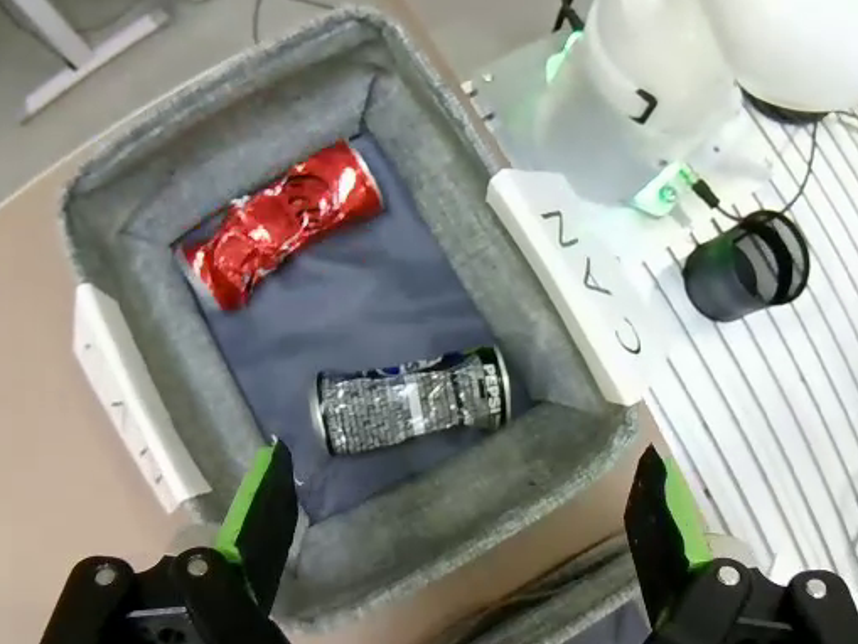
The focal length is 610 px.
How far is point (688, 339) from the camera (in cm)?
53.4
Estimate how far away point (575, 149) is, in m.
0.50
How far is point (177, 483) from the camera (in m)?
0.28
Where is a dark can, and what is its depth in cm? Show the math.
Position in the image: (413, 398)
Edges: (312, 419), (510, 385)
Apparent span = √((510 - 312)² + (419 - 385)²) = 201 px
Actual span ≈ 11.6 cm
Distance = focal length × actual span / apparent span = 610 × 11.6 / 201 = 35.2 cm
